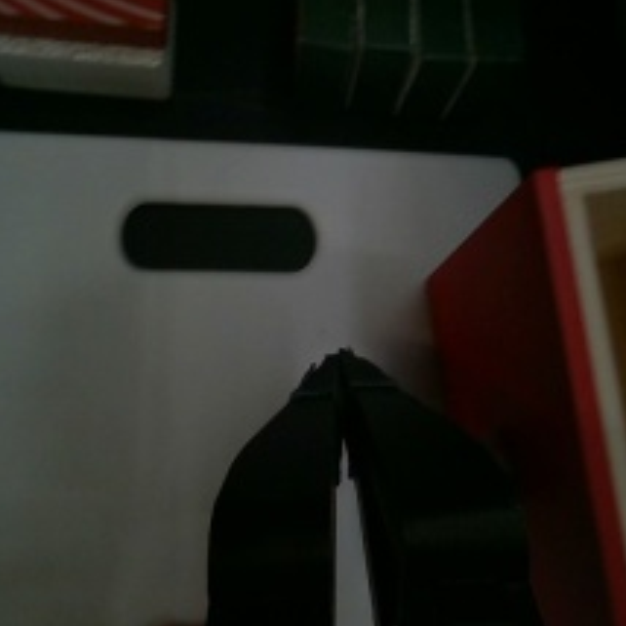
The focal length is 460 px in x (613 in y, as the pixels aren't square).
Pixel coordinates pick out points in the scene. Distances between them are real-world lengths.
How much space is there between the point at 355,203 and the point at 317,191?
0.063 ft

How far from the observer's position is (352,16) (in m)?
0.199

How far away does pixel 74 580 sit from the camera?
18.5cm

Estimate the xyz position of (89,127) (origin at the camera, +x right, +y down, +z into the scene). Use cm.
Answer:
(-10.8, -6.7, 22.0)

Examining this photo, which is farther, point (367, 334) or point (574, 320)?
point (367, 334)

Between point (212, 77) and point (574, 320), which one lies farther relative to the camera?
point (212, 77)

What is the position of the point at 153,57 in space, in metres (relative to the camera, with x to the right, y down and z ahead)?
(-0.071, -0.085, 0.204)

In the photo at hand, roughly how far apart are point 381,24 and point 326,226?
71mm

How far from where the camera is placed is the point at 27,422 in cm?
19.4

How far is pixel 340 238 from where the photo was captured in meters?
0.222

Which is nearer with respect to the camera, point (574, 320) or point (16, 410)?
point (574, 320)

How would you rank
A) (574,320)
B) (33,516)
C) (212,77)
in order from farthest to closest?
(212,77)
(33,516)
(574,320)

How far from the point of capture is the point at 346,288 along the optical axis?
21.8 cm

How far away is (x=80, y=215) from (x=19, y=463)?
8.5 centimetres

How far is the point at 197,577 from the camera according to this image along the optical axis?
190 millimetres

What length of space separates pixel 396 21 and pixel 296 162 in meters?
0.065

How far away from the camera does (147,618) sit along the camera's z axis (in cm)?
18.6

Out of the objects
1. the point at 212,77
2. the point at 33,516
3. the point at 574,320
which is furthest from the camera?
the point at 212,77

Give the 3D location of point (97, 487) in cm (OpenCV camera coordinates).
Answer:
(-9.1, 5.5, 19.2)

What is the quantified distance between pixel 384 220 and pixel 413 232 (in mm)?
15

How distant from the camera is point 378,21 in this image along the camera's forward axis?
20.0 centimetres

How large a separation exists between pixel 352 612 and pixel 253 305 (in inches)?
4.35

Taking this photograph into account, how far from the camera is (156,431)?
7.81 inches
